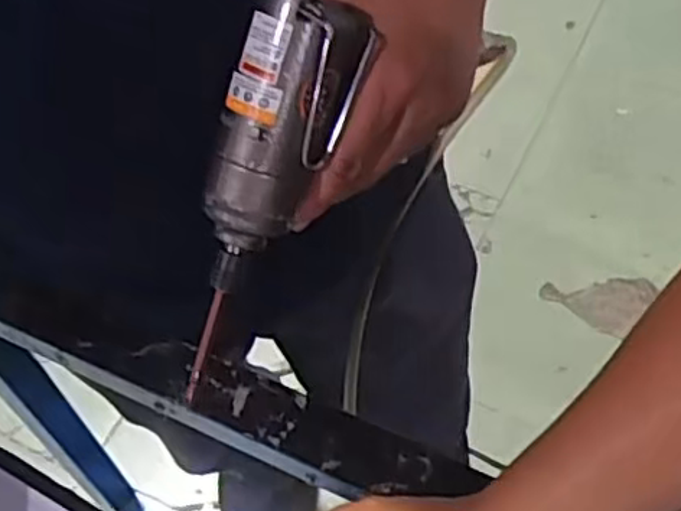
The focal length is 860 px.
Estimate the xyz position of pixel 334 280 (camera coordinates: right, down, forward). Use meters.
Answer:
(-0.005, 0.021, 0.716)

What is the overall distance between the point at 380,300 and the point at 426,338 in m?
0.140

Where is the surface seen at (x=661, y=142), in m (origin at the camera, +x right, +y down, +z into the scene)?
(0.641, -0.226, 1.734)

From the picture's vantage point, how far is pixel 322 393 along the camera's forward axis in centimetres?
79.4

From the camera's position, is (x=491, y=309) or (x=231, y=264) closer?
(x=231, y=264)

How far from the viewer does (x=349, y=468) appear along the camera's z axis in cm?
53.5

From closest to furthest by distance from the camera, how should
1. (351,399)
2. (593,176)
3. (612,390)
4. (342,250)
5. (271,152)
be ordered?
(612,390) → (271,152) → (342,250) → (351,399) → (593,176)

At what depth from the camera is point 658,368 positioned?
333 millimetres

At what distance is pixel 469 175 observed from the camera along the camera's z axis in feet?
5.696

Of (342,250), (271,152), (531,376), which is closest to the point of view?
(271,152)

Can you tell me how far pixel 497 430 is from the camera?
1.416 meters

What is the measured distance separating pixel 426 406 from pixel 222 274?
2.085 ft

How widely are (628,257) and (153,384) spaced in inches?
46.31

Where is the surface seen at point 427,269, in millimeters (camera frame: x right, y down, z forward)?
(80, 13, 792)

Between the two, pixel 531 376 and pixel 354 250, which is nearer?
pixel 354 250

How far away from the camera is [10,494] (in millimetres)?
477

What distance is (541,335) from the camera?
1.478 metres

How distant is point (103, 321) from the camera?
59.5 centimetres

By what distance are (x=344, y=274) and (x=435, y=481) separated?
23.0cm

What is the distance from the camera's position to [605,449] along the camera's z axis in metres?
0.347

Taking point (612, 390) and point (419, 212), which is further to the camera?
point (419, 212)

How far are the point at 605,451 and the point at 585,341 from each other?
1.174 m

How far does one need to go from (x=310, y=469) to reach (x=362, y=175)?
0.706ft
